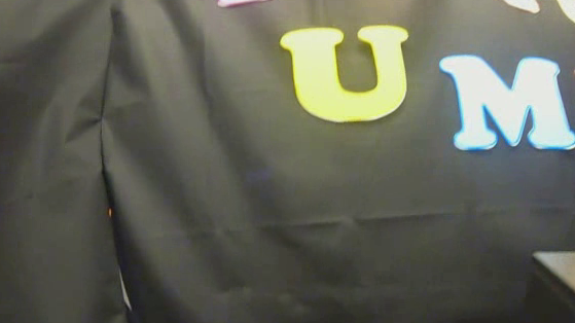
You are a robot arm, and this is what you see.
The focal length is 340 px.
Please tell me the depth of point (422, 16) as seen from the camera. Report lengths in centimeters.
83.6 centimeters

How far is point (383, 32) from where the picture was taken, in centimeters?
84.7 centimeters

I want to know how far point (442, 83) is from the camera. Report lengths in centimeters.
80.7 centimeters

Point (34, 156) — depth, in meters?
0.593 meters

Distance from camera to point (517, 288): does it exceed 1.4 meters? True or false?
false

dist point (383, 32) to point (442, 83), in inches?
8.9 inches

